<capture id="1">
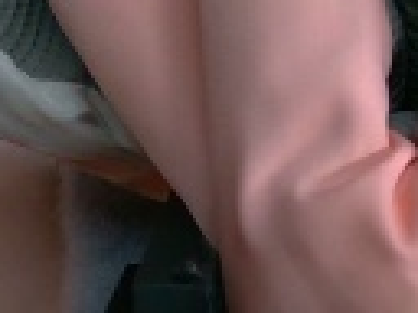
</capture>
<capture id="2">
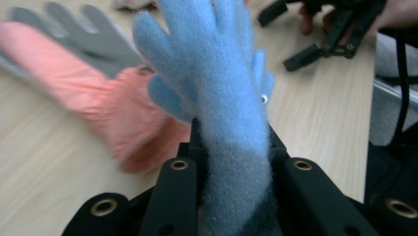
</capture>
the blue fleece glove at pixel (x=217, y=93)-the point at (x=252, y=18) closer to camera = The blue fleece glove at pixel (x=217, y=93)
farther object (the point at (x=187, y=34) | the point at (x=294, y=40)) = The point at (x=294, y=40)
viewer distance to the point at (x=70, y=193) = 171 mm
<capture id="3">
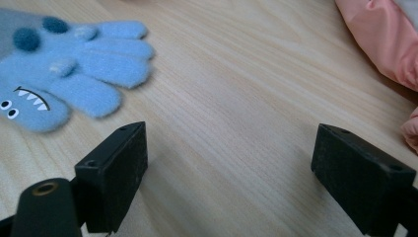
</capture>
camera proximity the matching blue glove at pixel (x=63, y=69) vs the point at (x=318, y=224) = The point at (x=318, y=224)
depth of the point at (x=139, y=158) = 82 mm
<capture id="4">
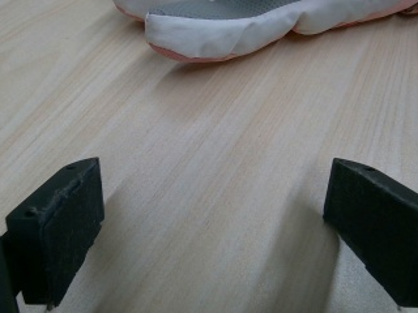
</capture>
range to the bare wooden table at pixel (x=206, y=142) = 118 mm
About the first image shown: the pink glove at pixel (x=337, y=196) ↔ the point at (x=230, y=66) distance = 17 mm
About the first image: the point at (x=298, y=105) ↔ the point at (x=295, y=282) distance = 17 mm
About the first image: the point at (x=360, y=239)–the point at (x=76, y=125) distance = 41 mm
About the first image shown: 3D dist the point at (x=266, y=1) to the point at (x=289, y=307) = 30 mm
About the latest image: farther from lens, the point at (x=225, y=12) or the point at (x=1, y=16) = The point at (x=1, y=16)
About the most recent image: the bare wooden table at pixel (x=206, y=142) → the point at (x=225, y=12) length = 57 mm
